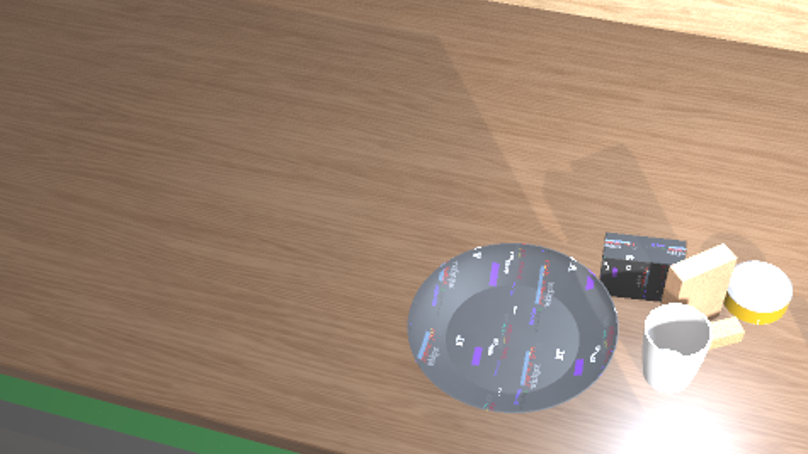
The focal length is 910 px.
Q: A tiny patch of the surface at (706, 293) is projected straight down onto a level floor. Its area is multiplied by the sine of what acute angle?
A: ~0 degrees
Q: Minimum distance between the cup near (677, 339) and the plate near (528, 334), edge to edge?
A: ~3.2 centimetres
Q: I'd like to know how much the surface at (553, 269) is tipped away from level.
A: ~34 degrees
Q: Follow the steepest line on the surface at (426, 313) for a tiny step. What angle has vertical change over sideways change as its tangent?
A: ~35 degrees
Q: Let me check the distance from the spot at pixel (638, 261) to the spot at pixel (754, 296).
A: ~15.7 centimetres
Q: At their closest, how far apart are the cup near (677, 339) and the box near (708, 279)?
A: ~1.1 centimetres
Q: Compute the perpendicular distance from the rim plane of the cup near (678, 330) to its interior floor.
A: ~8.1 centimetres
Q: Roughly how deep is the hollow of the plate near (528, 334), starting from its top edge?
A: ~3.2 centimetres
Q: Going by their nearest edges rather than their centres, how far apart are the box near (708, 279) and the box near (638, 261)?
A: ~1.6 centimetres
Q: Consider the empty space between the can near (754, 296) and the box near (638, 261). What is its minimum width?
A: ~5.8 centimetres
